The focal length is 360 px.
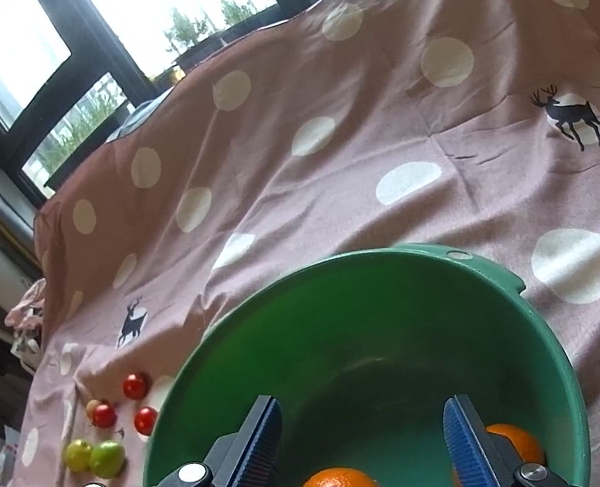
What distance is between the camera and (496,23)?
12.95 inches

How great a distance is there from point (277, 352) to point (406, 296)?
3.49 inches

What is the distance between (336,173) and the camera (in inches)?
16.43

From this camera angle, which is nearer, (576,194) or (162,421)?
(162,421)

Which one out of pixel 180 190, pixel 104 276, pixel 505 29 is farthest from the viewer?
pixel 104 276

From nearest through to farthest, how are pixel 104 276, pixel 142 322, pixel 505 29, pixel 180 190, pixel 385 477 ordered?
pixel 385 477
pixel 505 29
pixel 142 322
pixel 180 190
pixel 104 276

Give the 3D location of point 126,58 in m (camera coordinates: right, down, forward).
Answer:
(-0.607, -0.641, 1.022)

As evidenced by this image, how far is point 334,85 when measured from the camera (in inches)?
18.72

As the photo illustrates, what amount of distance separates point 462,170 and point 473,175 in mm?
12

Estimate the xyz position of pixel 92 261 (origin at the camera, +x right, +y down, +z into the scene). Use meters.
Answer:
(-0.427, 0.017, 0.659)

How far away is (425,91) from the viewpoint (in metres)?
0.401

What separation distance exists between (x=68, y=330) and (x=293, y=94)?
0.577m

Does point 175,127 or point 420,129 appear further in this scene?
point 175,127

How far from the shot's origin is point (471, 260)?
148mm

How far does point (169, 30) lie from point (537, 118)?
4.045 ft

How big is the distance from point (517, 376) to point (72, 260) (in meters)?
0.802

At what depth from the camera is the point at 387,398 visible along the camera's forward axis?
0.633 feet

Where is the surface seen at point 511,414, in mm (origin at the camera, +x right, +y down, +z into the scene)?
(98, 78, 136)

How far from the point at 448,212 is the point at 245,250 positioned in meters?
0.198

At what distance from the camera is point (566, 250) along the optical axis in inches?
7.96

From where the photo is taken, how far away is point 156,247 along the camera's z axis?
0.542 metres

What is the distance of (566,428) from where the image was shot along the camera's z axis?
0.082 metres
